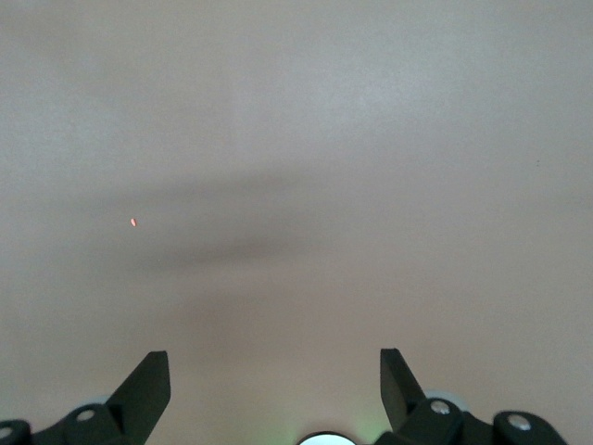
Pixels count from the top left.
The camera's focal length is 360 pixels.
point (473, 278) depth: 0.620 meters
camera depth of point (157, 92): 0.555 meters
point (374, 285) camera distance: 0.630 meters
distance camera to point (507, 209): 0.585 meters
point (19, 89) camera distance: 0.561 meters
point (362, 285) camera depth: 0.631 meters
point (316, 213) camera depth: 0.599 meters
